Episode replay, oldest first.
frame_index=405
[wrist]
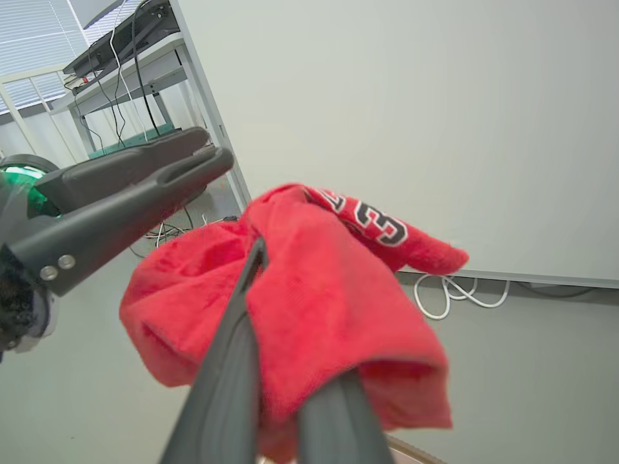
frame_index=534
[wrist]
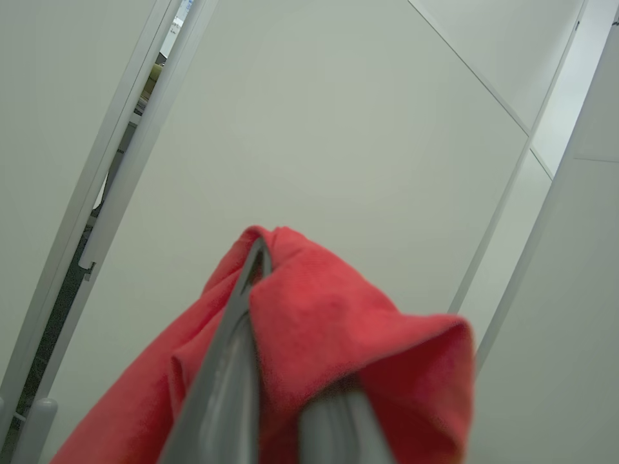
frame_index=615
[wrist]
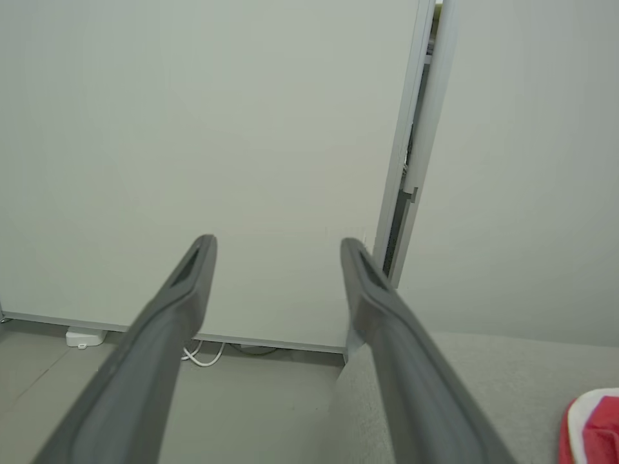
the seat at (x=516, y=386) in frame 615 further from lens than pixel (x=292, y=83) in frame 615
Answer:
no
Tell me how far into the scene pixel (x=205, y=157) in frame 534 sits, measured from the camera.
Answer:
55.6 centimeters
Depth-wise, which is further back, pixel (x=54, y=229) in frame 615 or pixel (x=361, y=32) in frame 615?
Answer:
pixel (x=54, y=229) in frame 615
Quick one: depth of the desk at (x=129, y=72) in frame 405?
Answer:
107.8 centimeters
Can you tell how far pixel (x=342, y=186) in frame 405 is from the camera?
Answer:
77.3 centimeters
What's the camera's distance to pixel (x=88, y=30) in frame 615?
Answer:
55.2 centimeters
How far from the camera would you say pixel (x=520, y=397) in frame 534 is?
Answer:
80.0 centimeters
